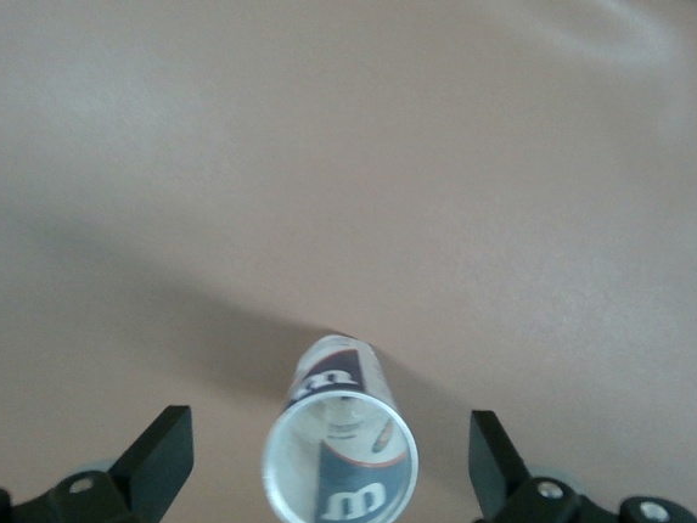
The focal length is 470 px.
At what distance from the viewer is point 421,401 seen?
440 mm

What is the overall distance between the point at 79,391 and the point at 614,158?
54.5cm

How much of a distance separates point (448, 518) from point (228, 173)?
1.259 feet

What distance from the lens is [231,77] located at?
1.419 ft

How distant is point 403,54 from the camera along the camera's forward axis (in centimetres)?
43.3

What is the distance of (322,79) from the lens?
43.3cm

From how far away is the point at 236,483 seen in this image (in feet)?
1.44

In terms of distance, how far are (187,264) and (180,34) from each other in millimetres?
211

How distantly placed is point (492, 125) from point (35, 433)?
0.51 m

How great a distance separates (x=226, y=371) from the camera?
1.437 feet

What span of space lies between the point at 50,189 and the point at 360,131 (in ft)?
0.94

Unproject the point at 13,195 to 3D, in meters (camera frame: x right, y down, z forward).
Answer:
(-0.304, -0.060, 0.434)

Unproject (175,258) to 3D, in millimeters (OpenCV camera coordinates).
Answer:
(-158, -3, 436)

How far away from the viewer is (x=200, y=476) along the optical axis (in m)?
0.44

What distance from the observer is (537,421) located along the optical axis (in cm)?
44.2

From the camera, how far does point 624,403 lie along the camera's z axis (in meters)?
0.44

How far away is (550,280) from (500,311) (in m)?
0.06

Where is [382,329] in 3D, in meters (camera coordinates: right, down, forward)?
(0.032, 0.063, 0.439)
